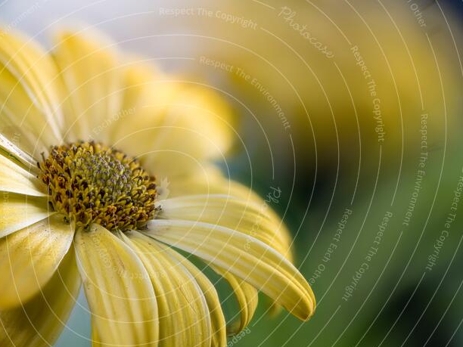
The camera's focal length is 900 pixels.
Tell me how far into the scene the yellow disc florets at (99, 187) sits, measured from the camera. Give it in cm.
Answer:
10.5 cm, roughly.
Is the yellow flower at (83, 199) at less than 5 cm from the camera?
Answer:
no
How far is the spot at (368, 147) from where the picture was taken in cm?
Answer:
Roughly 12.0 cm from the viewpoint.
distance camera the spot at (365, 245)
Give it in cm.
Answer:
Its depth is about 12.0 cm.
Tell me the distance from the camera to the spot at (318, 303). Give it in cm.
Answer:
The spot at (318, 303) sits about 11.8 cm away.
